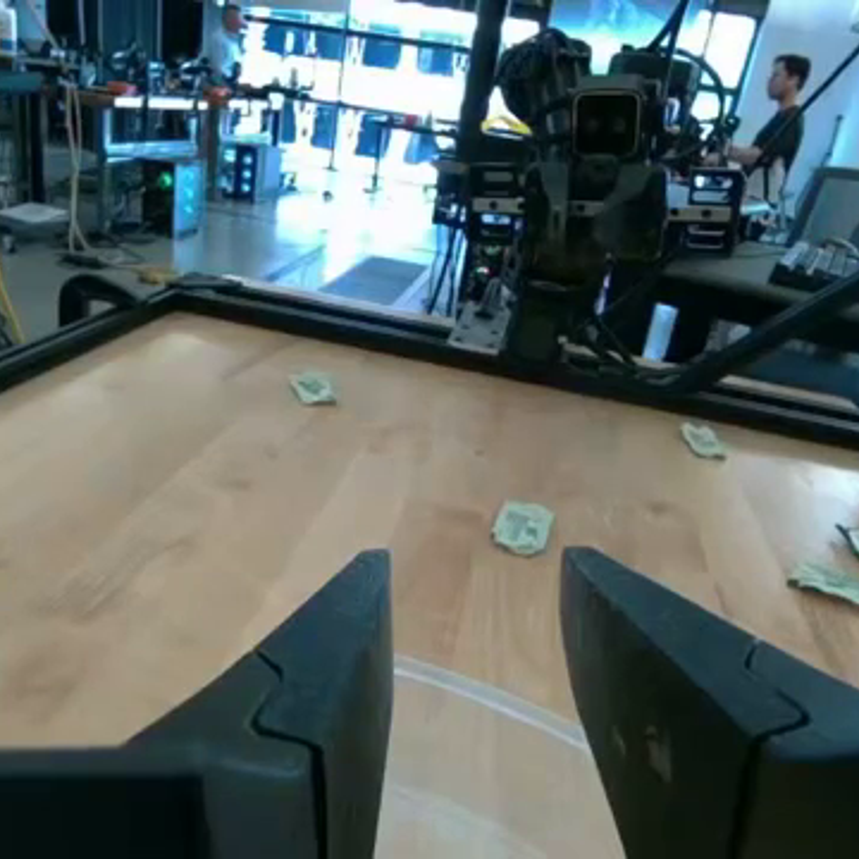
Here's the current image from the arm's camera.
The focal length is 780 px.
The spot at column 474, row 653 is 0.0 cm above the table.
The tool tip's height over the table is 17.7 cm.
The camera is 23.6 cm above the table.
